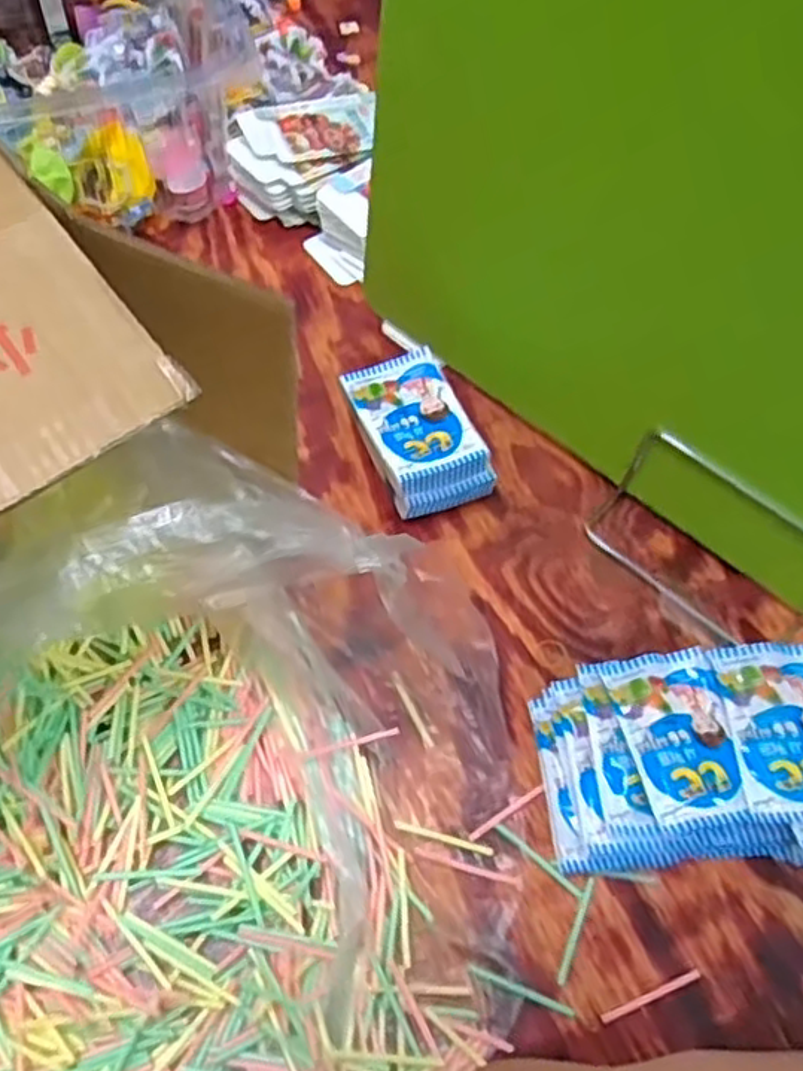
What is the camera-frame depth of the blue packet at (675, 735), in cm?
50.5
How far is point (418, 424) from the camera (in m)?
0.608
